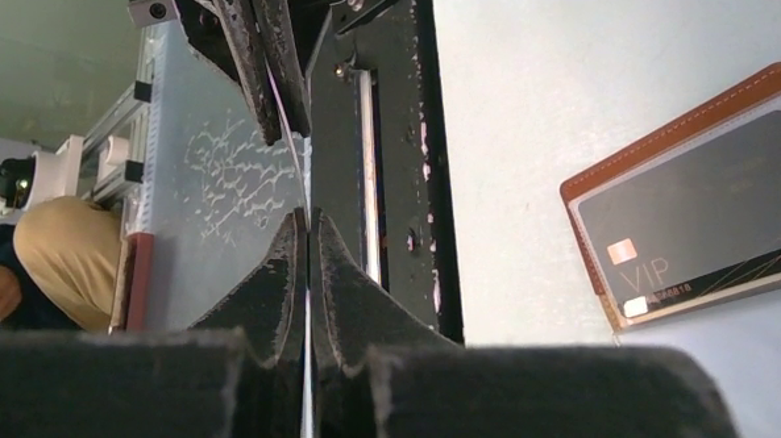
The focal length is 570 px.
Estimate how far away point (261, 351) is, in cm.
6.4
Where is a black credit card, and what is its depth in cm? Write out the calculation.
Location: (731, 215)
Opposite edges: (694, 148), (745, 282)
Apparent size = sqrt((745 - 694)^2 + (282 - 148)^2) = 143 px
True size ≈ 5.4 cm
Depth = focal length * true size / apparent size = 570 * 5.4 / 143 = 21.5 cm
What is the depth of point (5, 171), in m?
0.961
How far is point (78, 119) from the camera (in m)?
1.922
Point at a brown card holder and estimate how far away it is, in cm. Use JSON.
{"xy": [773, 80], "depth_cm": 21.2}
